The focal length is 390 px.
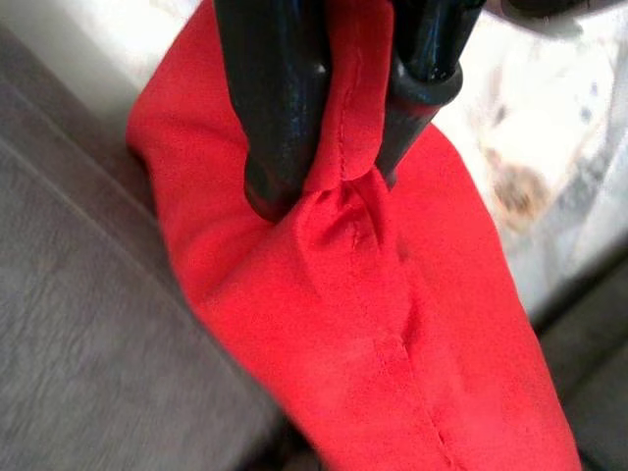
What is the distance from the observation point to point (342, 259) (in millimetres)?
73

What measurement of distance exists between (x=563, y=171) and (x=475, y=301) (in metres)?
0.877

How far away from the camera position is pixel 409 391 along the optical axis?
8.2 cm

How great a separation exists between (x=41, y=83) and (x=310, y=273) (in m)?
0.209

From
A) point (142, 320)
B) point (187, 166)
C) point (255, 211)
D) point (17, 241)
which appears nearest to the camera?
point (255, 211)

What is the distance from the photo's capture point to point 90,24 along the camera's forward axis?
0.464m

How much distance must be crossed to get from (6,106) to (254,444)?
207 mm

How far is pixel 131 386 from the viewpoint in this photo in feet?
0.567

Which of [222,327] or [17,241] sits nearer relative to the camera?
[222,327]

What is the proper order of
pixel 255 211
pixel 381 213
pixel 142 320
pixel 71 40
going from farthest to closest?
pixel 71 40
pixel 142 320
pixel 255 211
pixel 381 213

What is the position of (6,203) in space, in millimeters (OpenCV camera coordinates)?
(-123, -13, 151)

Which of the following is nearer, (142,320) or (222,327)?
(222,327)

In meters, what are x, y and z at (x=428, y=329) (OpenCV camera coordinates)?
(0.023, 0.020, 0.083)

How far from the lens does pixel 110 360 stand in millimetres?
167

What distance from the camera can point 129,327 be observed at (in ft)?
0.571

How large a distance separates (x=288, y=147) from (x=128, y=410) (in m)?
0.166

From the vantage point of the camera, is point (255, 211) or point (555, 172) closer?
point (255, 211)

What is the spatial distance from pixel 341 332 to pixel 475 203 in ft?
0.323

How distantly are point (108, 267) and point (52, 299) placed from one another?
0.084ft

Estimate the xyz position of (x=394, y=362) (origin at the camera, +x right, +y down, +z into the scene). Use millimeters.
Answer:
(16, 26, 80)

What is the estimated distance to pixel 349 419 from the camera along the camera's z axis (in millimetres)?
85

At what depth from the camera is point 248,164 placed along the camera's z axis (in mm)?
77

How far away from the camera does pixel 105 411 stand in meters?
0.168
